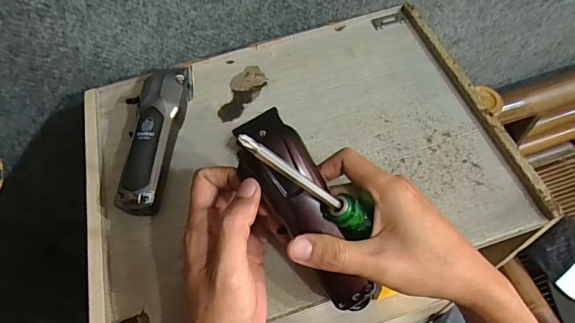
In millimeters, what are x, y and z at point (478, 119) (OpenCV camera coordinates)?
(192, -42, 392)

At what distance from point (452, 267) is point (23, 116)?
0.523 m

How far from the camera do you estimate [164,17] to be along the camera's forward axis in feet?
1.507

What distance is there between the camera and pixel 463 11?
23.17 inches

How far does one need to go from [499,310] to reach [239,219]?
19.1cm

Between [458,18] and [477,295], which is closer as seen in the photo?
[477,295]

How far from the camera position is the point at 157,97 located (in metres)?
0.401

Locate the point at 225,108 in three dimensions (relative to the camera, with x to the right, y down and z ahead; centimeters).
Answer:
(-6.7, -5.9, 44.1)

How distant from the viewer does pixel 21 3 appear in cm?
40.1

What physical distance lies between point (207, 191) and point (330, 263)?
106 mm

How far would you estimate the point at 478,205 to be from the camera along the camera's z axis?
1.154 ft

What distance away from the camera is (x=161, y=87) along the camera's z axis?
15.90 inches

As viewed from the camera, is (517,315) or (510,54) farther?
(510,54)

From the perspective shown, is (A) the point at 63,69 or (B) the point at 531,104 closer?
(A) the point at 63,69

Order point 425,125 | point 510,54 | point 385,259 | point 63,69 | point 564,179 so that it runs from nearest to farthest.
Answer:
1. point 385,259
2. point 425,125
3. point 63,69
4. point 510,54
5. point 564,179

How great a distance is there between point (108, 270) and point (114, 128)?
0.158 meters

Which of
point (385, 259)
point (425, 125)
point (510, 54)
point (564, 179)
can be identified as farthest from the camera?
point (564, 179)

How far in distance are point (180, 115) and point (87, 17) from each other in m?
0.148

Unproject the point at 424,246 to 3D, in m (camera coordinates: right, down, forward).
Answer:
(0.095, 0.059, 0.275)

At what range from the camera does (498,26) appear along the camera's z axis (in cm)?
63.7

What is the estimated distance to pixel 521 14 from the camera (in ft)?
2.064

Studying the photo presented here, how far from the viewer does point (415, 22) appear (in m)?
0.466

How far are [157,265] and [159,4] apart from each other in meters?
0.279
